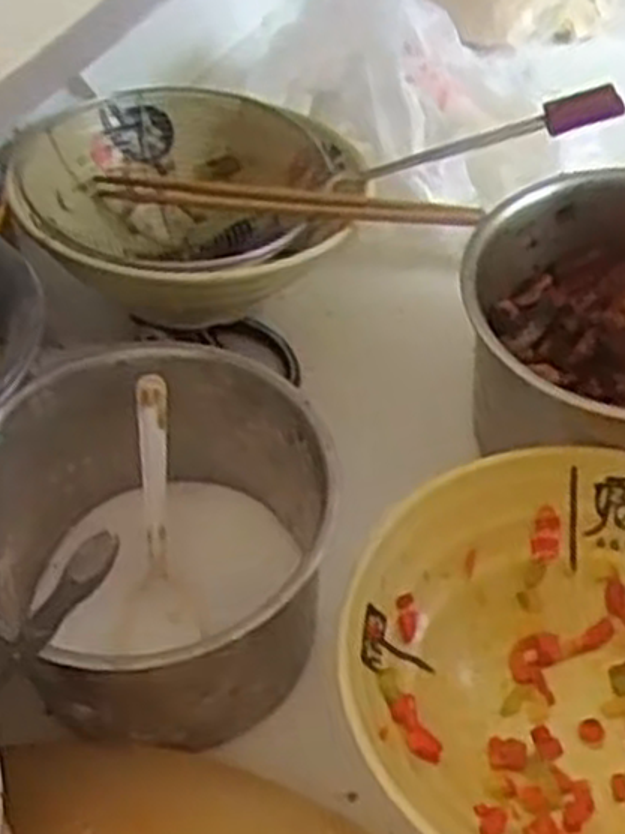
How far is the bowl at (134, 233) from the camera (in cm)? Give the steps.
Endpoints: (5, 165), (363, 163)
True span ≈ 20.0 cm
Span in the image = √((363 - 5)² + (165 - 163)²) = 358 px
Focal length ≈ 1170 px
Distance = focal length · true span / span in the image = 1170 · 20.0 / 358 = 65.4 cm
